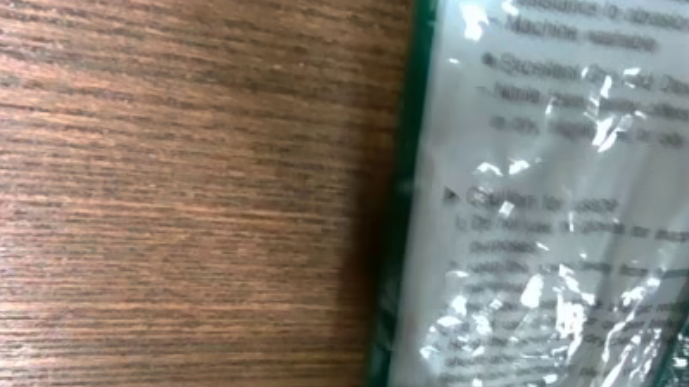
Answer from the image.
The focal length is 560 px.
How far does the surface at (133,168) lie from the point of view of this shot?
7.6 cm
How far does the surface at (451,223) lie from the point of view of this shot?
8.0 cm
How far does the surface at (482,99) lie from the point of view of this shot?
7.5 cm
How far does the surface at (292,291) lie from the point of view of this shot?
8.7 cm
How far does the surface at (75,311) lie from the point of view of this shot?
8.1 cm
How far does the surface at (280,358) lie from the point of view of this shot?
9.0 cm
